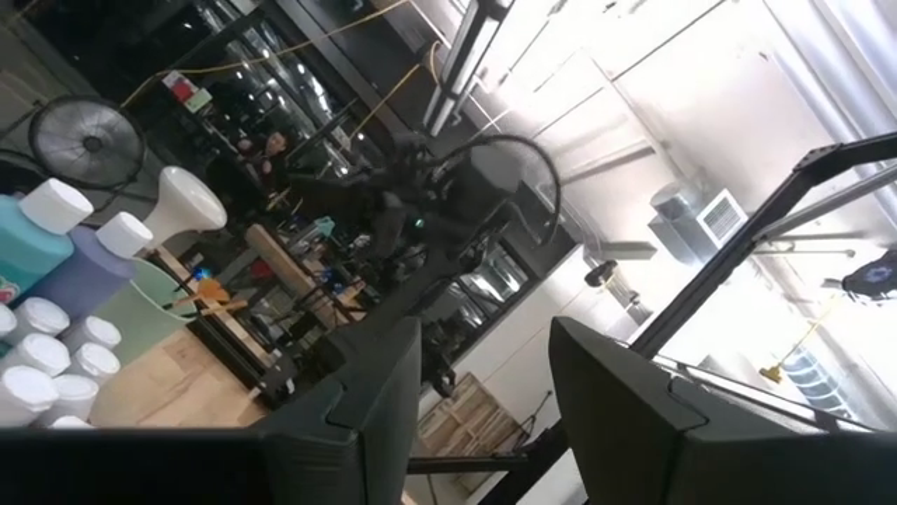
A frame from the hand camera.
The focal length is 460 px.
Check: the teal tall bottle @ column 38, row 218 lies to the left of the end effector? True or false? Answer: true
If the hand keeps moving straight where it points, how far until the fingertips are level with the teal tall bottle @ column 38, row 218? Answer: approximately 157 mm
